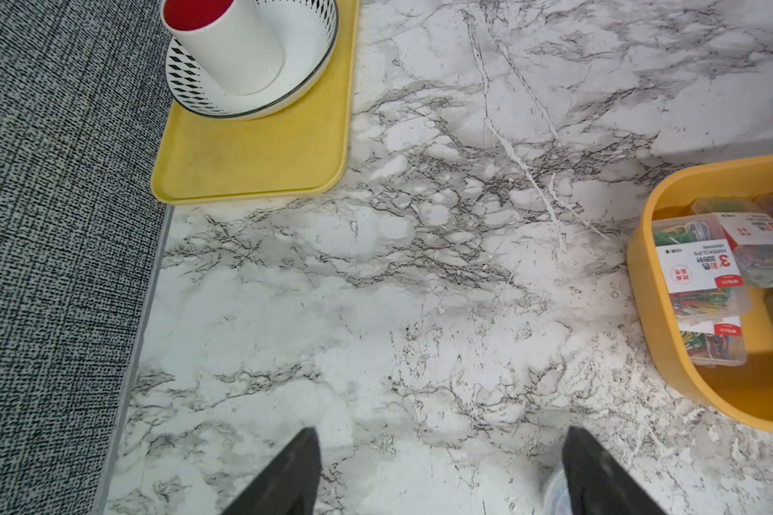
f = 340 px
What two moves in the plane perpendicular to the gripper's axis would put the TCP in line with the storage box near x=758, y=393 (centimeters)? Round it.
right 23, down 10
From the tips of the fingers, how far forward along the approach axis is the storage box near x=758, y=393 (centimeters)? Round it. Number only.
11
